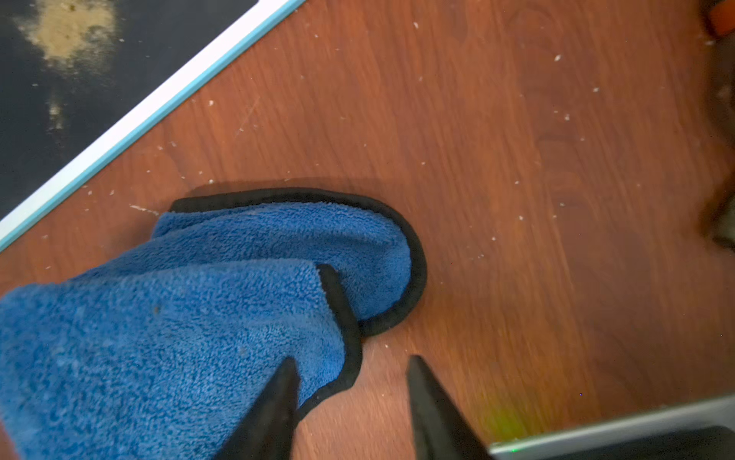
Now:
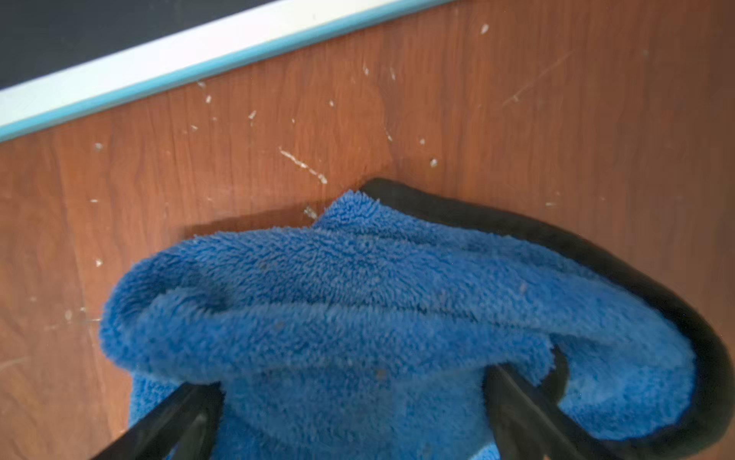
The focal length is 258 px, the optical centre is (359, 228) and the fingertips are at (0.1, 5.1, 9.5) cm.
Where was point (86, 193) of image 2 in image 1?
[43, 265]
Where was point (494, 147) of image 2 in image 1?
[240, 160]
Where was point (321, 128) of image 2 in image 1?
[147, 186]
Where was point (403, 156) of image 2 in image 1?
[193, 184]
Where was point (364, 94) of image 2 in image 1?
[163, 160]
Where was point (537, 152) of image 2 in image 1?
[266, 153]
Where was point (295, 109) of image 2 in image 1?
[131, 181]
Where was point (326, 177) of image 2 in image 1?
[157, 211]
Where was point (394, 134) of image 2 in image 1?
[184, 174]
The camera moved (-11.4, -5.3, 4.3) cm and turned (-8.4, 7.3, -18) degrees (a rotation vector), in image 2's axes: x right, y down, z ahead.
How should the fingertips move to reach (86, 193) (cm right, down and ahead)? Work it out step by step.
Same point in image 1: (43, 265)
Lens distortion: small
Without the rotation = (43, 265) rotated by (8.4, -7.3, 18) degrees = (-51, 104)
Shift in x = -51 - 86 = -137 px
Pixels from centre = -51 - 359 = -410 px
Depth = (focal length · move right - pixels from centre · move ahead) / shift = (258 · (-11.4) - (-410) · 4.3) / (-137) = (-2941.2 - (-1763)) / (-137) = -1178.2 / (-137) = 8.6 cm
Right of the camera = (x - centre x) · depth / focal length = (86 - 359) · 8.6 / 258 = -9.1 cm
Down from the camera = (y - centre y) · depth / focal length = (193 - 228) · 8.6 / 258 = -1.2 cm
Offset = (right, down, depth) - fingertips = (-9.1, -1.2, 8.6) - (0.1, 5.1, 9.5) = (-9.2, -6.3, -0.9) cm
Between the fingers? no
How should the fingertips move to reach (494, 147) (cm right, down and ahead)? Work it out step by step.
Same point in image 1: (240, 160)
Lens distortion: small
Without the rotation = (240, 160) rotated by (8.4, -7.3, 18) degrees = (226, 67)
Shift in x = 226 - 494 = -268 px
Pixels from centre = 226 - 359 = -133 px
Depth = (focal length · move right - pixels from centre · move ahead) / shift = (258 · (-11.4) - (-133) · 4.3) / (-268) = (-2941.2 - (-571.9)) / (-268) = -2369.3 / (-268) = 8.8 cm
Right of the camera ≈ 4.6 cm
Down from the camera ≈ -2.6 cm
Offset = (right, down, depth) - fingertips = (4.6, -2.6, 8.8) - (0.1, 5.1, 9.5) = (4.5, -7.7, -0.7) cm
Between the fingers? no
